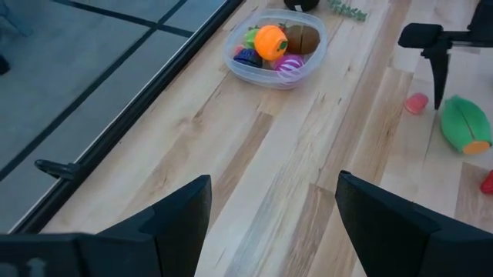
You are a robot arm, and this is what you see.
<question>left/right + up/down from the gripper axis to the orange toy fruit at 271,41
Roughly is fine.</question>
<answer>3 cm to the right, 7 cm up</answer>
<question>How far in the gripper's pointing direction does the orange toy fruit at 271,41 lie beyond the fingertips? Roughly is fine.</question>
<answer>34 cm</answer>
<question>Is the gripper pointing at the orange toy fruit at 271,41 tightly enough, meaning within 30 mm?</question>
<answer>no</answer>
